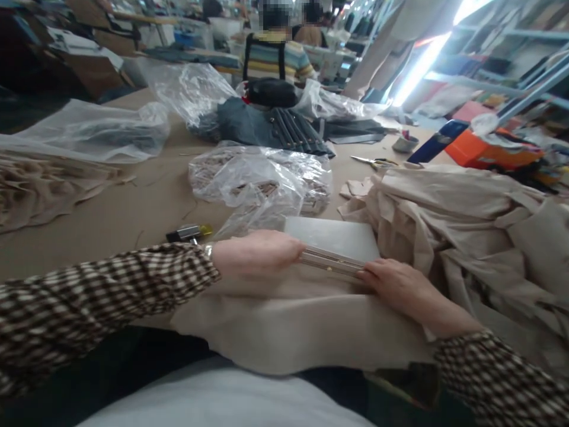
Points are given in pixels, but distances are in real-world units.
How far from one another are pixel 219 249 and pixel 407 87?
51.55 inches

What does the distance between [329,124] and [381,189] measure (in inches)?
18.94

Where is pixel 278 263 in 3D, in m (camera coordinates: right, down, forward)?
(-0.007, 0.084, 0.232)

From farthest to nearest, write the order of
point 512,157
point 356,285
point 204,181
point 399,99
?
point 399,99
point 512,157
point 204,181
point 356,285

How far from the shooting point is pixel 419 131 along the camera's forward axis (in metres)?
0.983

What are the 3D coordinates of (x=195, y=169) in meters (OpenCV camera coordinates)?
(-0.212, -0.141, 0.457)

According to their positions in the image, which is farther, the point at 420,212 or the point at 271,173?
the point at 420,212

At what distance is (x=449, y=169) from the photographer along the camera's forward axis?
16.34 inches

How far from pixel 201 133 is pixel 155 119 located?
0.199 m

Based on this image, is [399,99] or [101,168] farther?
[399,99]

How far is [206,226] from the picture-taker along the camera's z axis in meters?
0.380

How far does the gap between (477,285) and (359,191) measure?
352mm

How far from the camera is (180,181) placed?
0.487 m

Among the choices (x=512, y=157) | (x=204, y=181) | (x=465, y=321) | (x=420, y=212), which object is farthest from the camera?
(x=512, y=157)

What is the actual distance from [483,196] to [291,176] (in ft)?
1.244

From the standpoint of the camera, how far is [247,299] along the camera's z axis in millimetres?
277

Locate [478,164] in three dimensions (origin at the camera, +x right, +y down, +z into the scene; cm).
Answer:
(80.3, -26.7, 74.6)

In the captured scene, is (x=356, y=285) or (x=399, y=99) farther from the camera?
(x=399, y=99)

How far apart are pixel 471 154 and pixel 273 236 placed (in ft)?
3.093

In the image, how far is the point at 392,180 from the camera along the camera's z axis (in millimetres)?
427

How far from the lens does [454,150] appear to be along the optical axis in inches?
29.99

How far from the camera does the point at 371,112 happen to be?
861 millimetres

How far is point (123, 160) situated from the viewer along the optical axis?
46.6cm
